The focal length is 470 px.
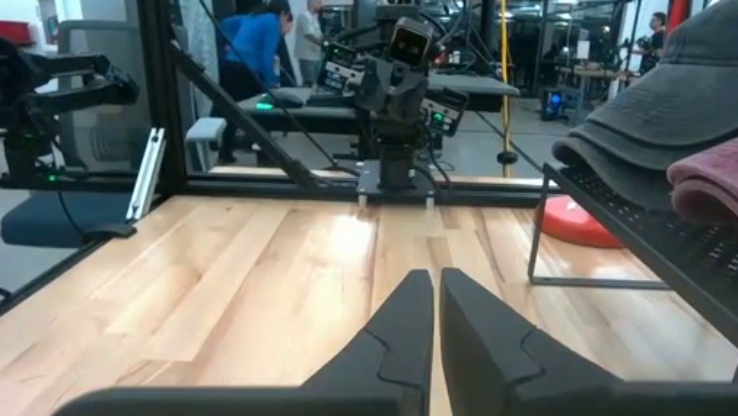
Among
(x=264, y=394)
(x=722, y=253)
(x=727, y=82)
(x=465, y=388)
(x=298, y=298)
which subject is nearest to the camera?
(x=264, y=394)

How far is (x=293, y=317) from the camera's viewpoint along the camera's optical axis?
451mm

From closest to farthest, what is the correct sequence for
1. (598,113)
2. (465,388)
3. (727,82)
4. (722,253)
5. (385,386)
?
1. (385,386)
2. (465,388)
3. (722,253)
4. (727,82)
5. (598,113)

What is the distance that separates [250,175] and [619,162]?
0.61m

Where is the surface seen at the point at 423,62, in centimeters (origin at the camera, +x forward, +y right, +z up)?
(58.4, 6.9, 18.1)

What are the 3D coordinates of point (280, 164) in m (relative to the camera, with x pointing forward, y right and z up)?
(0.767, -0.140, 0.070)

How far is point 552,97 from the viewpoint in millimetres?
4579

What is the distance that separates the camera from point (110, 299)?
1.563ft

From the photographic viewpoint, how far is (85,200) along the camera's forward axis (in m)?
0.86

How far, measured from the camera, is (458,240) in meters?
0.63

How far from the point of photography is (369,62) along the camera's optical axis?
0.56 m

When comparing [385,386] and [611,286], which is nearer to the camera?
[385,386]

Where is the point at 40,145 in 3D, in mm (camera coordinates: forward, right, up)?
(787, -531, 102)

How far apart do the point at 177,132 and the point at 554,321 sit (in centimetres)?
60.8

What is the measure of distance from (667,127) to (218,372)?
38.8cm

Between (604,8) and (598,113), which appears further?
(604,8)

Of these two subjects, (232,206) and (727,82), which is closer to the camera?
(727,82)

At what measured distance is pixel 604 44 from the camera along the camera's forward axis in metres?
4.37

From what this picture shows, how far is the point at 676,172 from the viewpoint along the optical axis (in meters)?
0.26

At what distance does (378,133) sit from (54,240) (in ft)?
3.29

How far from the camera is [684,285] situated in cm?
24.1

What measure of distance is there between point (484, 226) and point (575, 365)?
62.9 cm

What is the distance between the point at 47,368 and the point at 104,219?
20.61 inches
